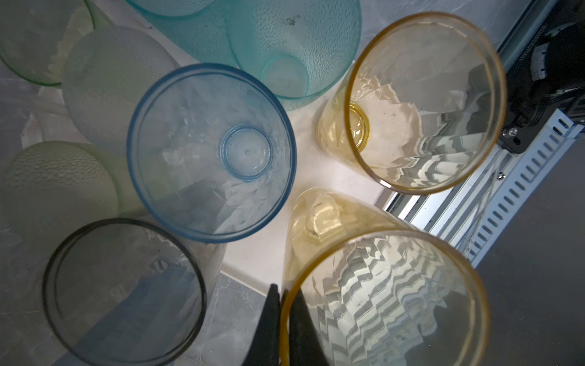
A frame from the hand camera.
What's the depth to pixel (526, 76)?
Around 23.9 cm.

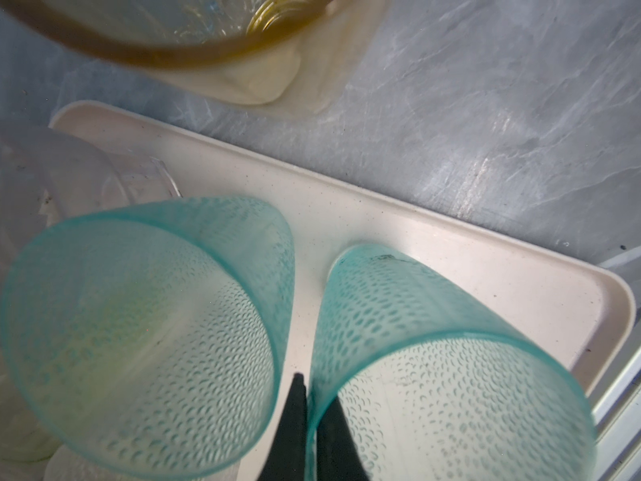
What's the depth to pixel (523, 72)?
Around 15.5 cm.

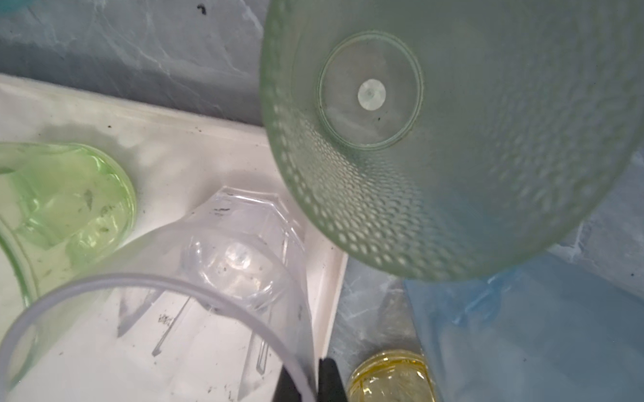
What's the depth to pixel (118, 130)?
Around 15.1 cm.

